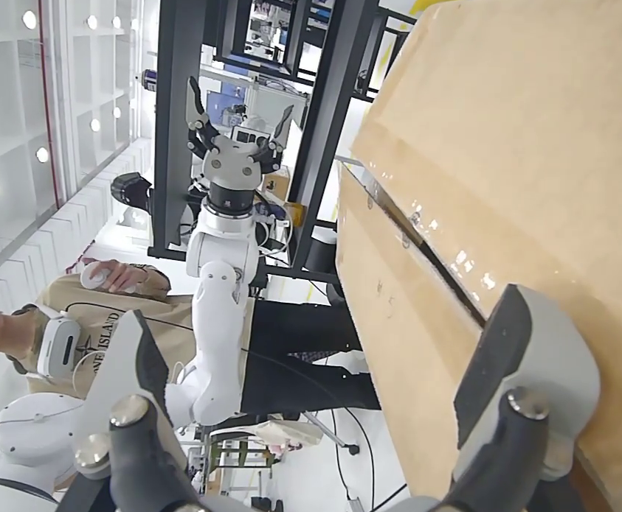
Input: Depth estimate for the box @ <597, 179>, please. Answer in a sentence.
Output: The distance between the lens and the box @ <597, 179> is 9.2cm.
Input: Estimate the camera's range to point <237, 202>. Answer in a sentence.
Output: Point <237, 202> is at a depth of 48.5cm.
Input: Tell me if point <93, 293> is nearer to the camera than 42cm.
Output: No.
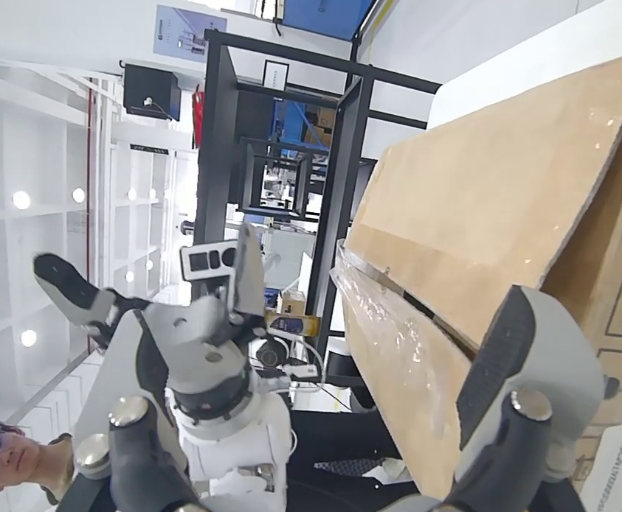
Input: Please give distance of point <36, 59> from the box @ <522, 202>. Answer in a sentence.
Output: The actual distance between point <36, 59> and the box @ <522, 202> is close to 459.8cm.
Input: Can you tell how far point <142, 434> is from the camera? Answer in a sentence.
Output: Point <142, 434> sits 7.1cm from the camera.
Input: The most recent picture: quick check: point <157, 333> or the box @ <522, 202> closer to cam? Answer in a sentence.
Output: Looking at point <157, 333> and the box @ <522, 202>, what sits nearer the lens is the box @ <522, 202>.
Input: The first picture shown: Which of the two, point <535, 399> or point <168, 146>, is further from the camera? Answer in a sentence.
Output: Comparing how far point <535, 399> and point <168, 146> are from the camera, the farther is point <168, 146>.
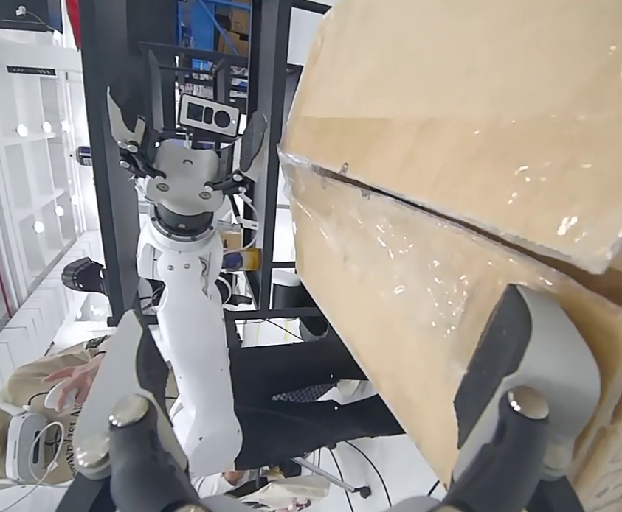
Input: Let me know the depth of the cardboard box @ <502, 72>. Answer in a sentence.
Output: Along the camera's viewing axis, the cardboard box @ <502, 72> is 10.6cm out.
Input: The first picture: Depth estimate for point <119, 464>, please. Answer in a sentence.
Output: The distance between the lens and point <119, 464> is 6.6cm.
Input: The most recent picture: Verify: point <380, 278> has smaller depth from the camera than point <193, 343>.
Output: Yes.
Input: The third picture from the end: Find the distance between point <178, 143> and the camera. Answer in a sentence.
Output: The z-distance from the camera to point <178, 143> is 82.5cm.
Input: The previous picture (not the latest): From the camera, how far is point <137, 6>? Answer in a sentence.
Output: The camera is separated from point <137, 6> by 344.8cm.
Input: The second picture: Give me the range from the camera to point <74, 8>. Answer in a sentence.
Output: In camera coordinates, point <74, 8> has a depth of 337.1cm.
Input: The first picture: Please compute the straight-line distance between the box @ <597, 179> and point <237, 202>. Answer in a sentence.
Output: Between the box @ <597, 179> and point <237, 202>, the distance is 43.4cm.
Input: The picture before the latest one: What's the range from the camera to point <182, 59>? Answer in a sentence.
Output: The distance between the lens and point <182, 59> is 358.5cm.
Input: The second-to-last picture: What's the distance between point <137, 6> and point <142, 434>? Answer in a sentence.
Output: A string stretched from point <137, 6> to point <142, 434> would measure 445.2cm.
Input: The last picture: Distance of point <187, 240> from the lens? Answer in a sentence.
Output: Looking through the camera, point <187, 240> is about 42.5cm away.
